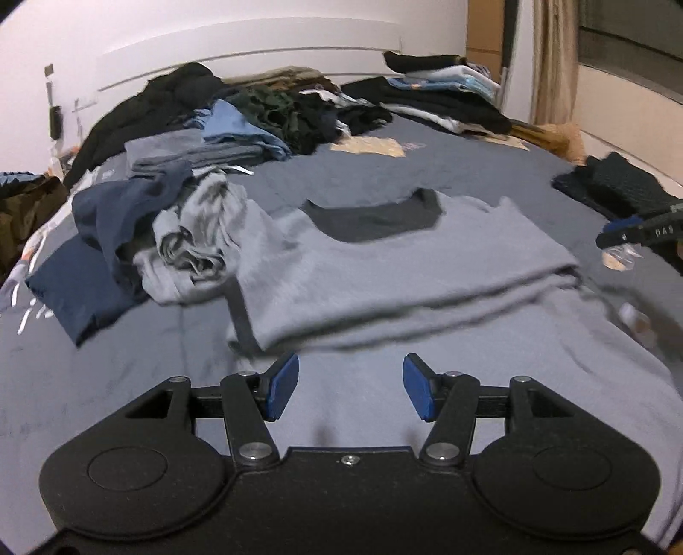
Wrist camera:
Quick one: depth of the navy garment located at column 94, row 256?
38.3 cm
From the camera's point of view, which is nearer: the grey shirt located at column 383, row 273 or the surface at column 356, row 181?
the grey shirt located at column 383, row 273
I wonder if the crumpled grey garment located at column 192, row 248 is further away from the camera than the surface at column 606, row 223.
no
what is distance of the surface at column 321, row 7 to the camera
127.0 cm
